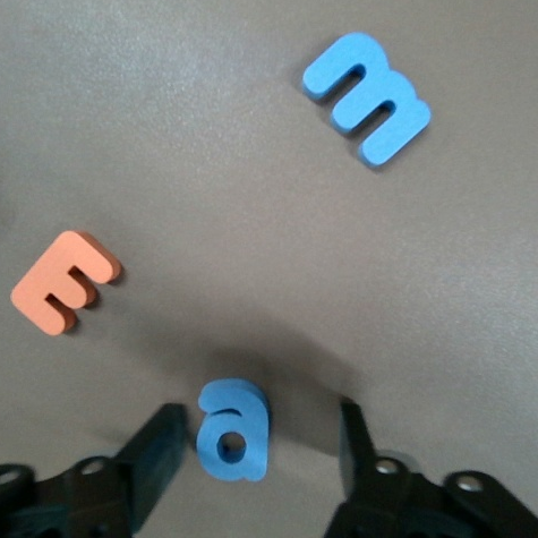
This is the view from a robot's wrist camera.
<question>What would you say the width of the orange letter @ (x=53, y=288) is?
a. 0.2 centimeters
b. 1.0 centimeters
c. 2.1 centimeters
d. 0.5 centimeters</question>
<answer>c. 2.1 centimeters</answer>
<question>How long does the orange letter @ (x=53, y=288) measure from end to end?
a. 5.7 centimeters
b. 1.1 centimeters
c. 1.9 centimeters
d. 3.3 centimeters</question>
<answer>d. 3.3 centimeters</answer>
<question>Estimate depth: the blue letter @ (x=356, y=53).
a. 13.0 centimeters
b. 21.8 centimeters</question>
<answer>a. 13.0 centimeters</answer>
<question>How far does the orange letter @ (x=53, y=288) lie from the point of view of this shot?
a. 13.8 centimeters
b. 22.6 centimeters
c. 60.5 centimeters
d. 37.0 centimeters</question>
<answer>a. 13.8 centimeters</answer>
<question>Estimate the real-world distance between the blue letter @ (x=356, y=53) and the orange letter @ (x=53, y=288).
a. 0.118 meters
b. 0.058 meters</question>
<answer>a. 0.118 meters</answer>
